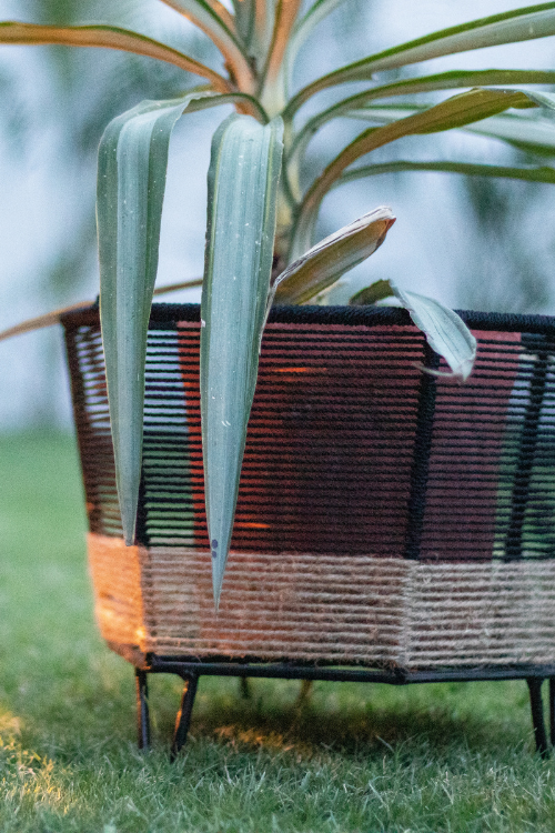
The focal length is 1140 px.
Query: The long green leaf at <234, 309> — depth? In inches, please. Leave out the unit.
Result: 29
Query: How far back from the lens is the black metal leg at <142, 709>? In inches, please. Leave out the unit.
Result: 34
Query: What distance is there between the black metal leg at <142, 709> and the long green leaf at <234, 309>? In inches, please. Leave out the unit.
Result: 13
